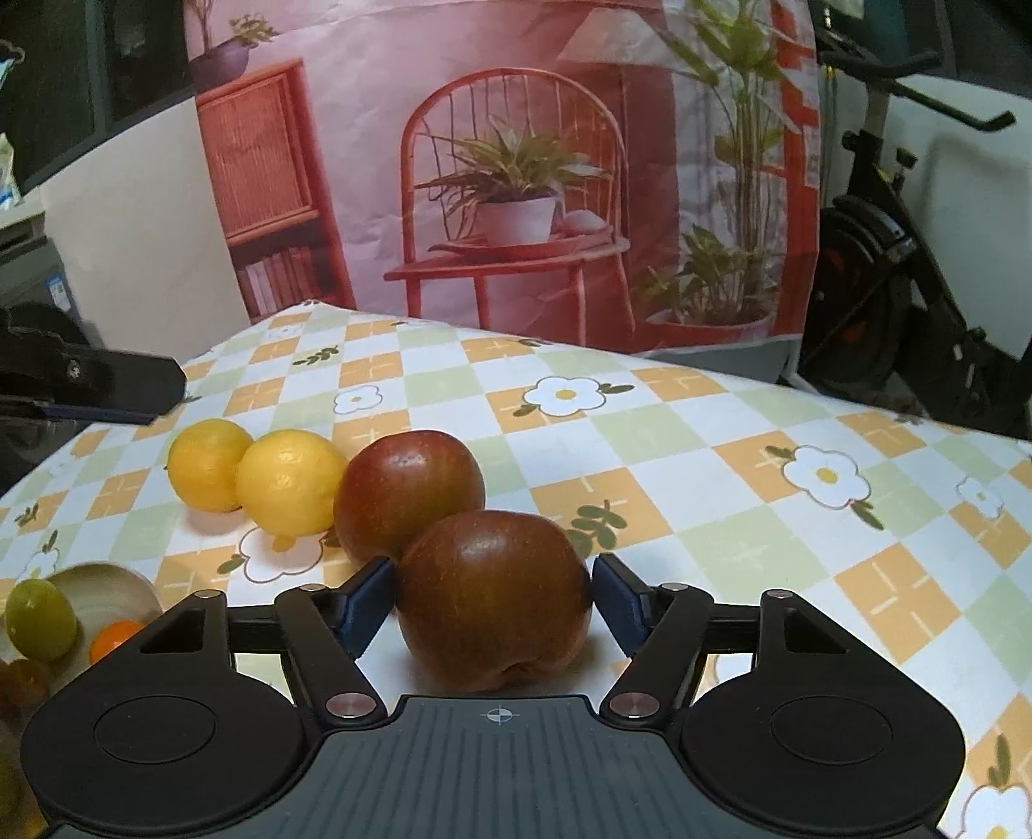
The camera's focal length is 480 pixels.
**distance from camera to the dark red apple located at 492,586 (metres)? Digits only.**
0.122

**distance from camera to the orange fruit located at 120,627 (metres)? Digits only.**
0.148

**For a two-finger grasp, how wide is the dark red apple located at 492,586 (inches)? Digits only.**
2.2

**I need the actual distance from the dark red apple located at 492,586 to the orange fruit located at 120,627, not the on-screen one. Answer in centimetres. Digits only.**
16.5

